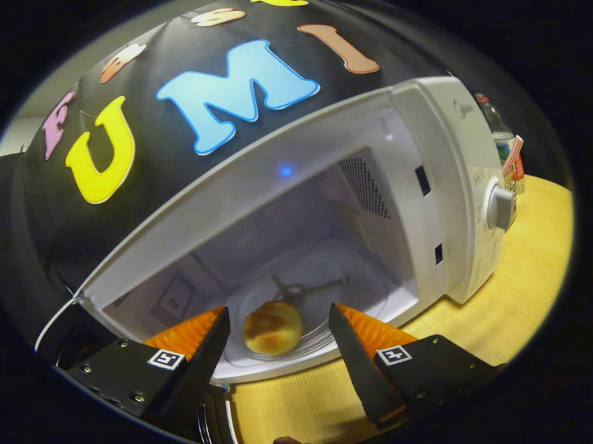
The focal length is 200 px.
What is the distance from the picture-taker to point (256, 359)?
0.545ft

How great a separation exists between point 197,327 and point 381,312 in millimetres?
157

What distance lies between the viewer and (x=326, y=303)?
0.206 meters

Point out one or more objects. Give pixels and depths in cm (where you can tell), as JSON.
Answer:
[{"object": "white microwave", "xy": [453, 185]}, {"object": "round knob", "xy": [499, 206]}, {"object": "glass turntable", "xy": [348, 290]}, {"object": "open door", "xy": [76, 345]}, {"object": "clear bottle", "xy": [502, 142]}, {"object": "round golden bread roll", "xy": [272, 327], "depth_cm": 16.3}]

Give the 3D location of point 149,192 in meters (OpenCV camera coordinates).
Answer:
(-0.376, -0.094, 0.416)

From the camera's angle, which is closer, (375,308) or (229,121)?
(375,308)

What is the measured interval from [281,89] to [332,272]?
0.471m

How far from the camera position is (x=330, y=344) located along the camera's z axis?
154 millimetres

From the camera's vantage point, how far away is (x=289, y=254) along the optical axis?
32.6 cm

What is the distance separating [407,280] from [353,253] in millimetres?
105

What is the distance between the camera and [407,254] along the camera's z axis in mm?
140

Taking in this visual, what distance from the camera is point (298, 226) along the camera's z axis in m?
0.338

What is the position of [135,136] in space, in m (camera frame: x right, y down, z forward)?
(-0.427, -0.278, 0.370)

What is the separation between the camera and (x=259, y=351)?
6.10 inches

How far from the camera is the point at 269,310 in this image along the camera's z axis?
0.590 feet

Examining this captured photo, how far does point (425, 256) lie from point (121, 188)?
0.648 meters

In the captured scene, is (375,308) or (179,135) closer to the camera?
(375,308)

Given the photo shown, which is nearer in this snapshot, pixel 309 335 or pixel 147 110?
pixel 309 335
